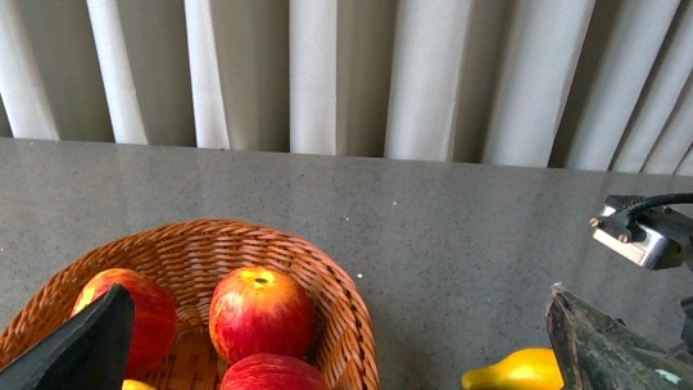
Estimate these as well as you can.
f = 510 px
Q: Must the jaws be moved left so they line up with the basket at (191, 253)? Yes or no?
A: Yes
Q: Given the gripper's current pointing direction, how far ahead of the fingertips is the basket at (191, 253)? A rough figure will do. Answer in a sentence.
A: The forward offset of the basket at (191, 253) from the gripper's fingertips along the tool axis is 27 centimetres.
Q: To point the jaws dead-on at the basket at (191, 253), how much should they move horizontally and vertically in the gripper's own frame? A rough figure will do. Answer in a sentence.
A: The sideways and vertical offset from the gripper's axis to the basket at (191, 253) is 9 centimetres left and 19 centimetres down.
